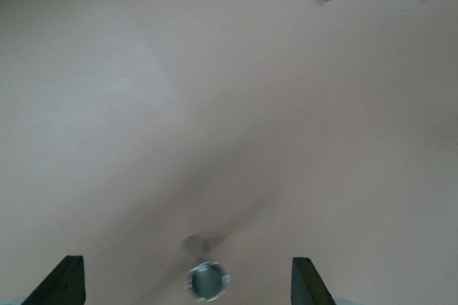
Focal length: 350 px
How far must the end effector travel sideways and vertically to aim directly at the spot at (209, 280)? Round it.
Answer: 0 inches right, 8 inches down
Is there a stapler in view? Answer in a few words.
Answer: No, there isn't one.
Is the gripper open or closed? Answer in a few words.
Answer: It's open.
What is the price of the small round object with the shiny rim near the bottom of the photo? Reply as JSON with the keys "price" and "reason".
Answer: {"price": null, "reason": "The photo doesn't show what it costs, so I can't tell."}
